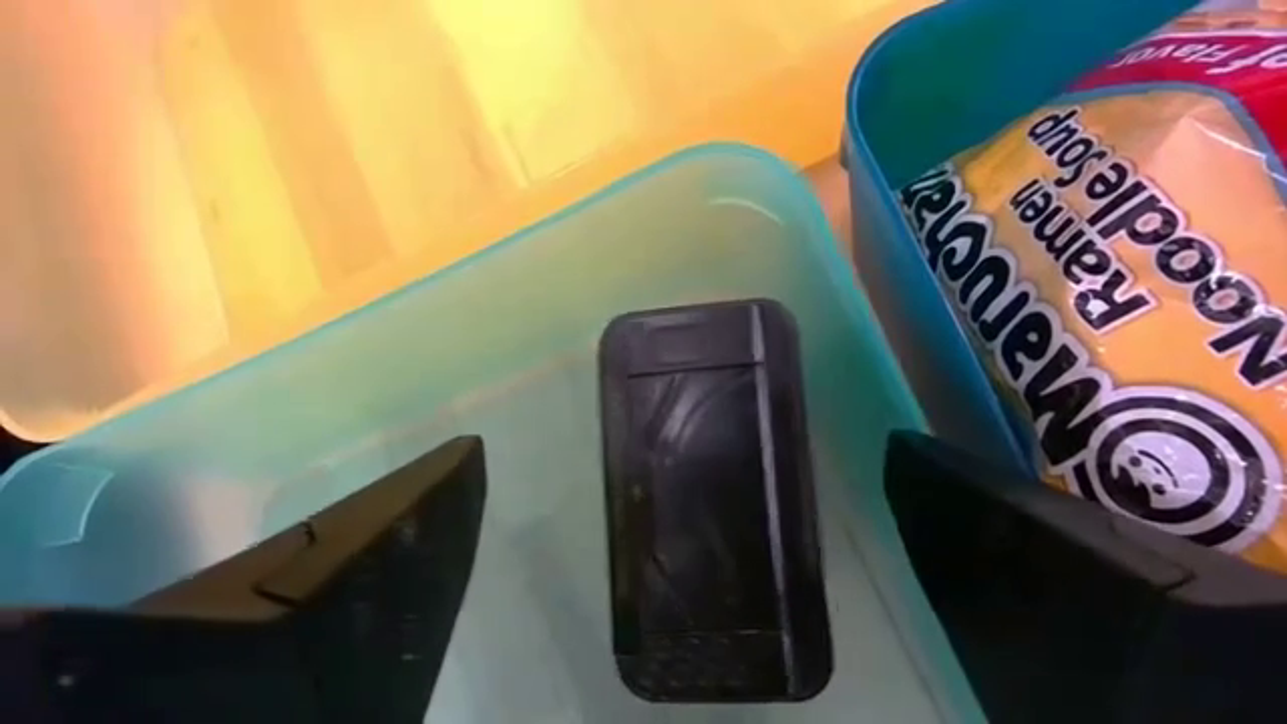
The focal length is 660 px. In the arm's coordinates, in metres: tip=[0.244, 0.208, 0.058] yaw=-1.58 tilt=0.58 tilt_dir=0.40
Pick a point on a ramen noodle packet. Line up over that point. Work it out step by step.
Ramen noodle packet: at (1100, 224)
Where the gripper would land: (703, 470)
Offset right in the picture ~ 0.061 m
Offset up in the picture ~ 0.037 m
Picture right, in the arm's axes = (cos(yaw), sin(yaw)) = (cos(-1.58), sin(-1.58)) = (-0.009, -1.000)
Picture up, in the arm's axes = (-sin(yaw), cos(yaw)) = (1.000, -0.009)
Move = offset right * picture right + offset up * picture up = 0.061 * (-0.009, -1.000) + 0.037 * (1.000, -0.009) = (0.036, -0.061) m
Goal = tip + move = (0.244, 0.208) + (0.036, -0.061) = (0.280, 0.147) m
Length of the move = sqrt(0.036**2 + (-0.061)**2) = 0.071 m
Already lined up (within 0.02 m)? 0.071 >= 0.02, so no
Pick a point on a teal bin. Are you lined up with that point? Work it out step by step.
Teal bin: at (216, 501)
Where the gripper would land: (703, 470)
Offset right in the picture ~ -0.163 m
Offset up in the picture ~ -0.011 m
Picture right, in the arm's axes = (cos(yaw), sin(yaw)) = (cos(-1.58), sin(-1.58)) = (-0.009, -1.000)
Picture up, in the arm's axes = (-sin(yaw), cos(yaw)) = (1.000, -0.009)
Move = offset right * picture right + offset up * picture up = -0.163 * (-0.009, -1.000) + (-0.011) * (1.000, -0.009) = (-0.010, 0.163) m
Goal = tip + move = (0.244, 0.208) + (-0.010, 0.163) = (0.234, 0.371) m
Length of the move = sqrt((-0.010)**2 + 0.163**2) = 0.163 m
Lined up (within 0.02 m)? 0.163 >= 0.02, so no
